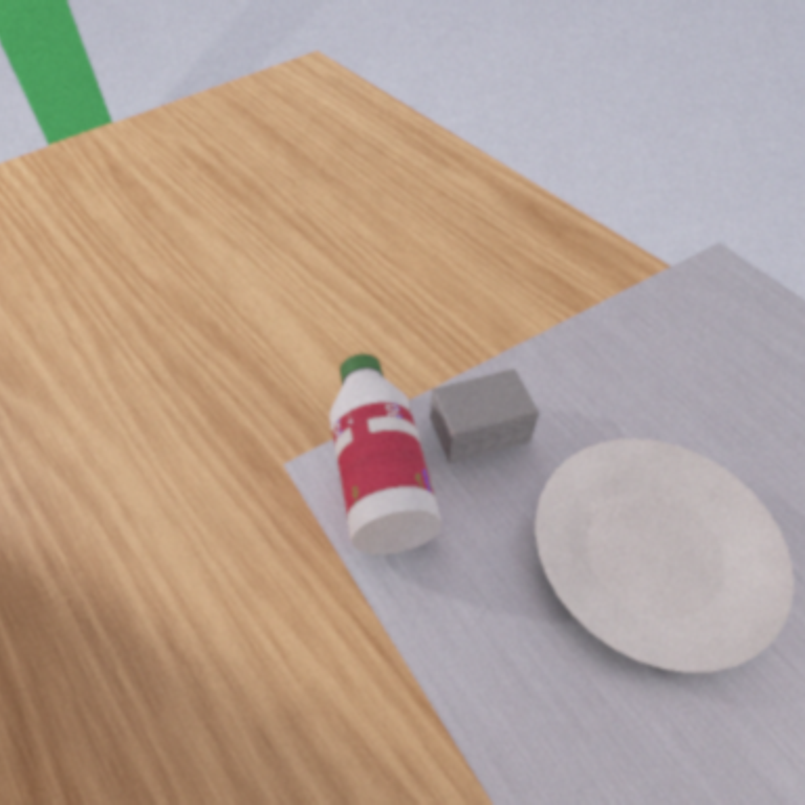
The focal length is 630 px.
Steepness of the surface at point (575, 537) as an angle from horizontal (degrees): 26
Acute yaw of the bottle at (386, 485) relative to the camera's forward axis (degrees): 12
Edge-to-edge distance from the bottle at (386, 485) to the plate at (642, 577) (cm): 5.8
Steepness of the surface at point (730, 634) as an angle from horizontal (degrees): 21
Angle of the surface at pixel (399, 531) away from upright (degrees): 0
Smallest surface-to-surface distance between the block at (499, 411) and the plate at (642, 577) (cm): 3.0
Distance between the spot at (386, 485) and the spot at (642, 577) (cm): 16.4
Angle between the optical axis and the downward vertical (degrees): 37
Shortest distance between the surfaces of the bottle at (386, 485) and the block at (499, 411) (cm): 1.7
